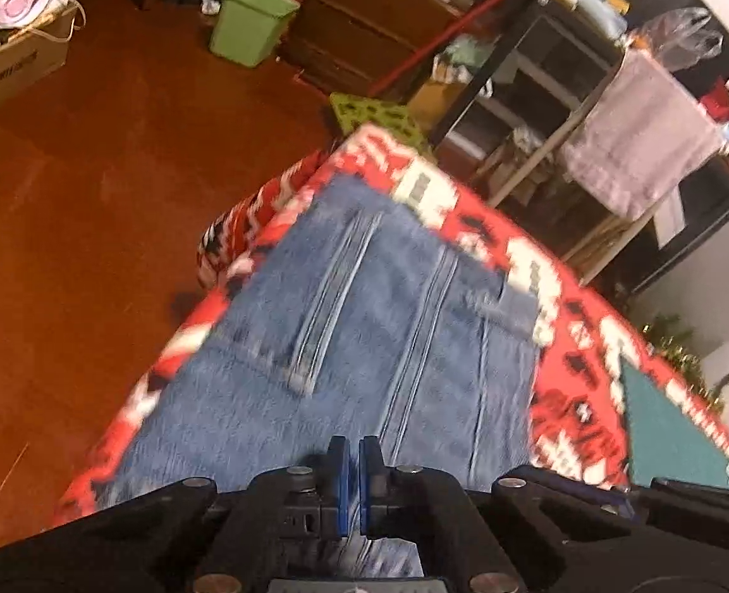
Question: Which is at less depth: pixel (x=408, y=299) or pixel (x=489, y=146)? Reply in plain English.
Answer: That would be pixel (x=408, y=299).

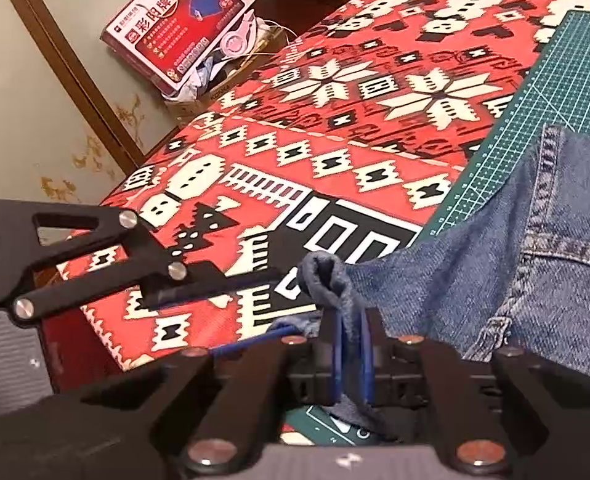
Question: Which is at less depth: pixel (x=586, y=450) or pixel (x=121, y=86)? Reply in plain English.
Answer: That would be pixel (x=586, y=450).

